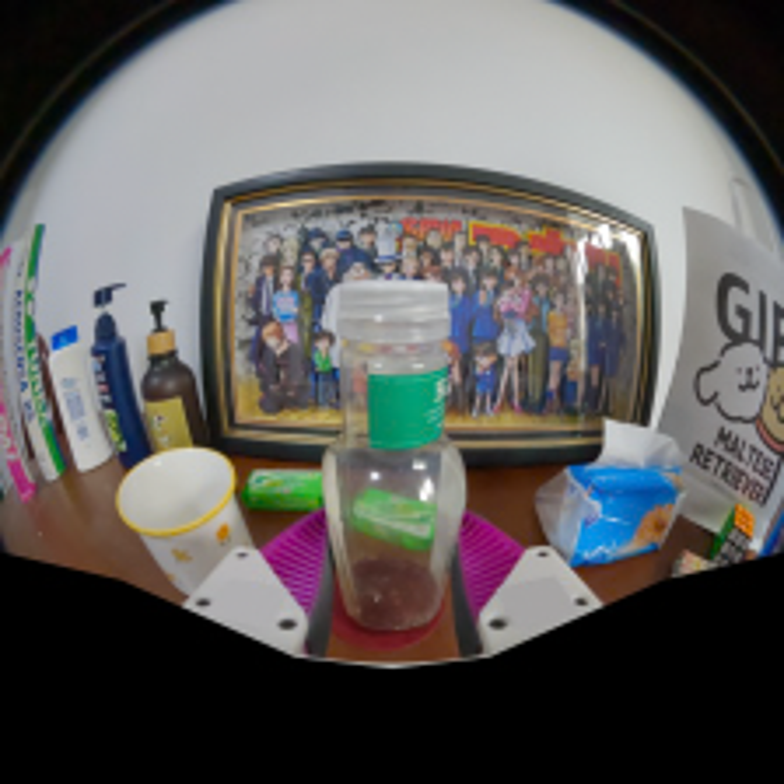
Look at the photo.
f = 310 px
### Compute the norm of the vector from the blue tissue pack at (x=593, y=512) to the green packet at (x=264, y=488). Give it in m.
0.295 m.

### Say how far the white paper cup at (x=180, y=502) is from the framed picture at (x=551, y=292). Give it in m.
0.431 m.

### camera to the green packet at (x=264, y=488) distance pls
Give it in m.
0.271 m.

